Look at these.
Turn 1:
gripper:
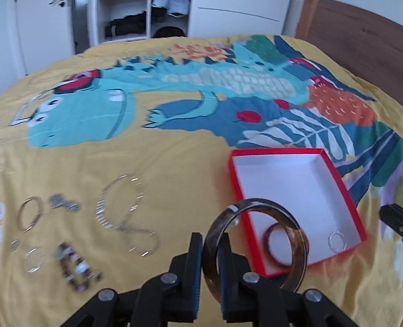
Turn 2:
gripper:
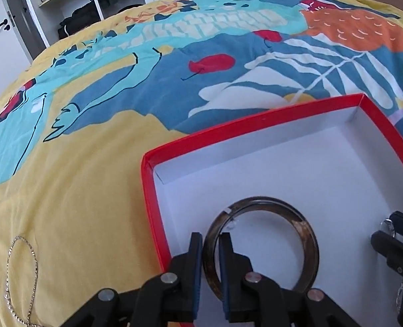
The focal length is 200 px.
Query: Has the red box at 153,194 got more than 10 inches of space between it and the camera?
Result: Nope
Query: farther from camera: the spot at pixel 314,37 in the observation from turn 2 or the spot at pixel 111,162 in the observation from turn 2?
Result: The spot at pixel 314,37 in the observation from turn 2
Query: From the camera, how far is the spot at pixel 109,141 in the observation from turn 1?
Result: 15.0 inches
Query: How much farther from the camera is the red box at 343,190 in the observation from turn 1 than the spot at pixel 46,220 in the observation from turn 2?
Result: 6.0 inches
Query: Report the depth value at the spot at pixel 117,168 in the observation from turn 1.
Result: 13.3 inches
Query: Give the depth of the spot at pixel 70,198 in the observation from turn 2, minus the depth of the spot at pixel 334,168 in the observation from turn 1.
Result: -6.7 inches
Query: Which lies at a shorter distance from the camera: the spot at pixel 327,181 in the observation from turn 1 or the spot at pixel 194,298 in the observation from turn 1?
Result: The spot at pixel 194,298 in the observation from turn 1
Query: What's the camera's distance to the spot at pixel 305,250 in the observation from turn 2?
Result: 4.3 inches
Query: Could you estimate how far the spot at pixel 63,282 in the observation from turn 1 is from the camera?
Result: 7.7 inches
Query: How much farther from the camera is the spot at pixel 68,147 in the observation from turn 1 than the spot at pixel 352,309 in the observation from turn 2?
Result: 11.2 inches
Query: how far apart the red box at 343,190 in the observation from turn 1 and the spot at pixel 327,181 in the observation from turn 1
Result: 1.6 inches
